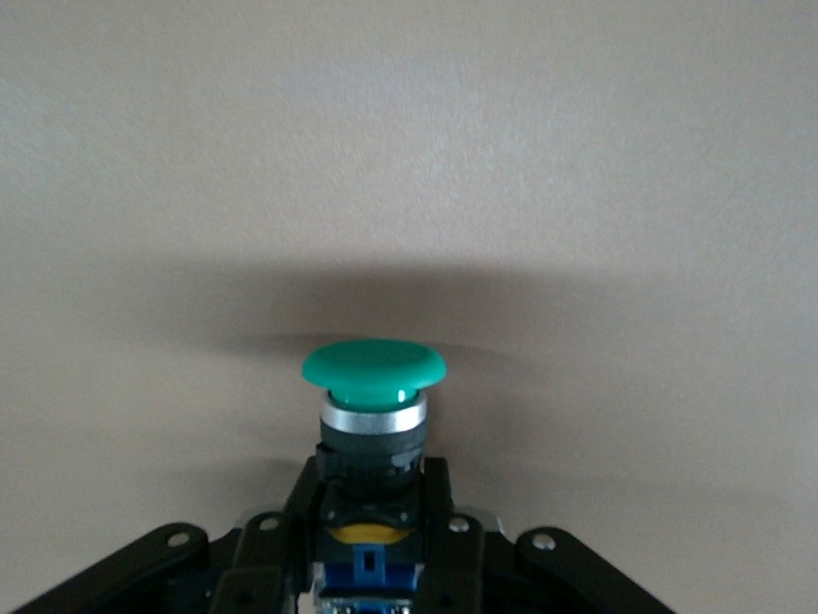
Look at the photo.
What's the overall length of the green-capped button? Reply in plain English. Roughly 4.1 cm at its longest.
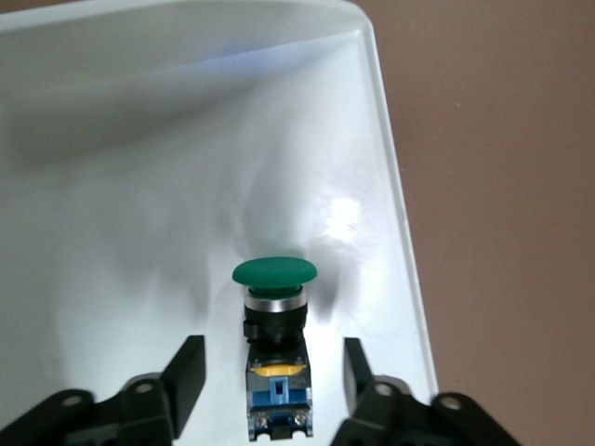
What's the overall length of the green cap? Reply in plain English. Roughly 4.1 cm at its longest.
